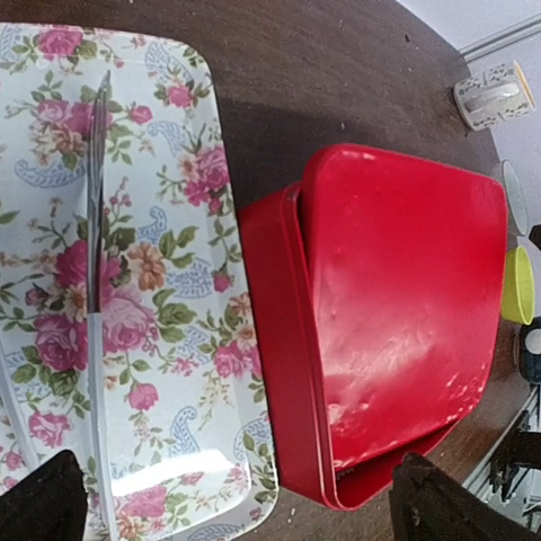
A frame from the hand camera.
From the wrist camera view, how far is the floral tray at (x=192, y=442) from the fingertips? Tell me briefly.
Around 0.107 metres, I'd say.

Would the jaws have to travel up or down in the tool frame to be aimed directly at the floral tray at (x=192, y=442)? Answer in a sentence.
Shift down.

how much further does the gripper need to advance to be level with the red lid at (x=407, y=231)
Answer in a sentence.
The red lid is 0.124 metres ahead.

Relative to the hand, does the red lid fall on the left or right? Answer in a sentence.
Pretty sure it's right.

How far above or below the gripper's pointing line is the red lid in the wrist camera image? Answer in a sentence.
Jog 0.032 metres up.

